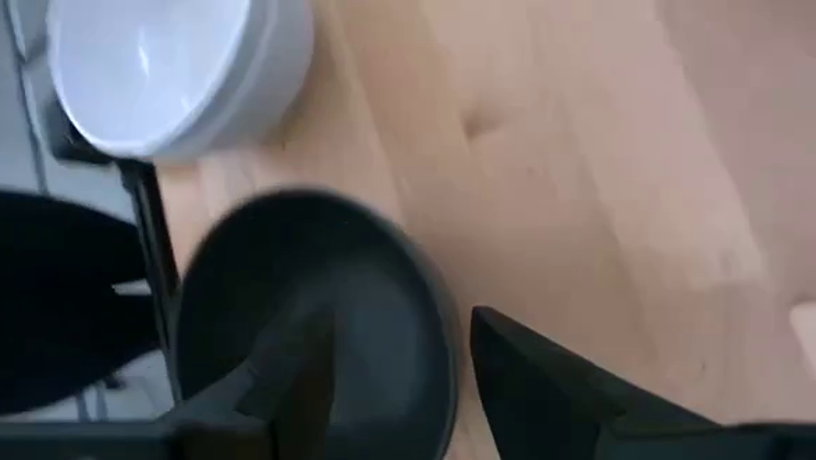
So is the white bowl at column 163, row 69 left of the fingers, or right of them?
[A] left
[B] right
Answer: A
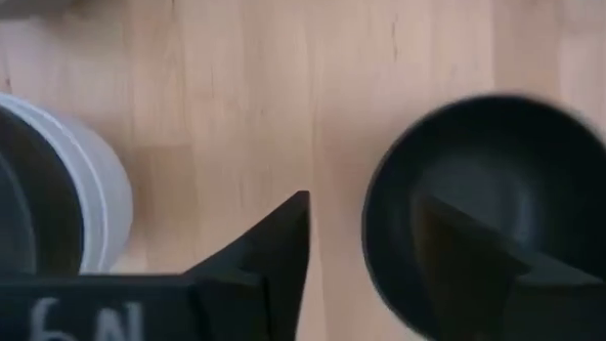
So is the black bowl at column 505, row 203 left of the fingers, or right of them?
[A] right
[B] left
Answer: A
